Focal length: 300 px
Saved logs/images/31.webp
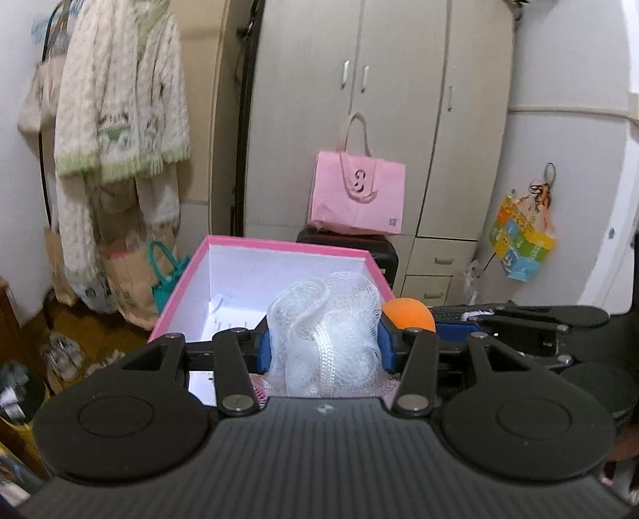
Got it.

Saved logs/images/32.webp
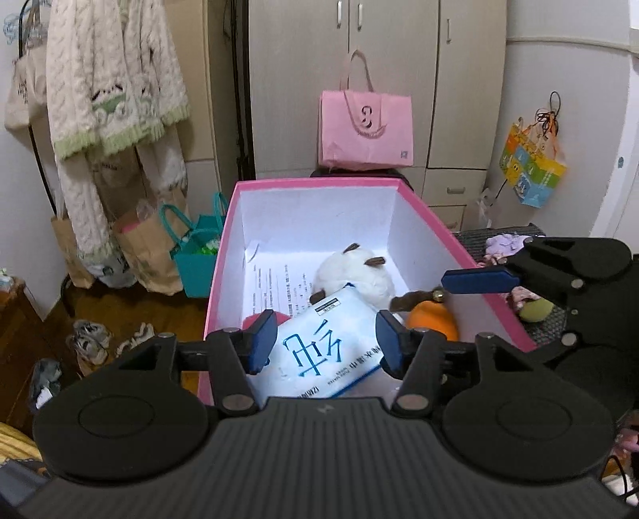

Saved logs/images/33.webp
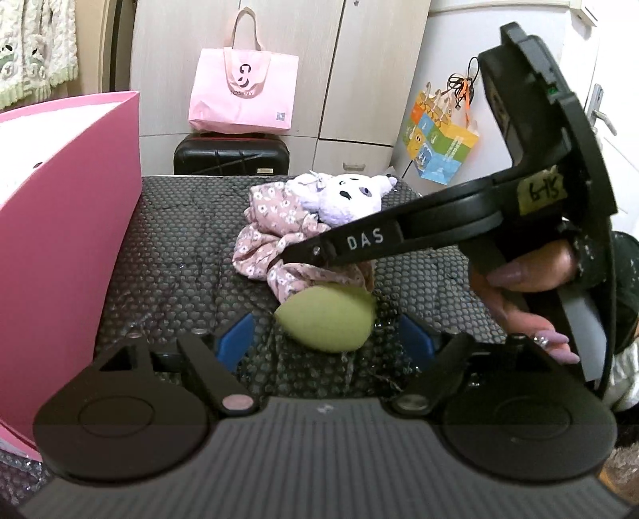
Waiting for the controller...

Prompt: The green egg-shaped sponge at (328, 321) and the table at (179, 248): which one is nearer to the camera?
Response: The green egg-shaped sponge.

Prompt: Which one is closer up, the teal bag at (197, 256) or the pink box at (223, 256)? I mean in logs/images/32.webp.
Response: The pink box.

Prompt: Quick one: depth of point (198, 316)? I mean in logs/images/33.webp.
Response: 173 millimeters.

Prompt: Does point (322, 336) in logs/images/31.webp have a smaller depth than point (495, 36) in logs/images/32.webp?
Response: Yes.

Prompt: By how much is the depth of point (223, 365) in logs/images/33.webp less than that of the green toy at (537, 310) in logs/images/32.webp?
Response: 204 millimeters.

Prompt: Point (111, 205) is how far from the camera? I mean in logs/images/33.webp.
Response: 179 millimeters.

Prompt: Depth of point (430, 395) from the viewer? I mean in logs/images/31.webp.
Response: 64 millimeters.

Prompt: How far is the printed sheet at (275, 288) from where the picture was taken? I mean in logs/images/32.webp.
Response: 345 millimeters.

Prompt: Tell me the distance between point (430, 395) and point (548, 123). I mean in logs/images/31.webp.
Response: 1199 millimeters.

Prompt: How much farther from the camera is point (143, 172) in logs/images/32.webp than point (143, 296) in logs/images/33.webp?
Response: 878 millimeters.

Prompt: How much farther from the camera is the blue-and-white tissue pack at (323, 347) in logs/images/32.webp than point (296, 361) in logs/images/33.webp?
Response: 54 millimeters.

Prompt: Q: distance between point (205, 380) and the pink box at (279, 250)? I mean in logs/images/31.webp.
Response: 175 millimeters.

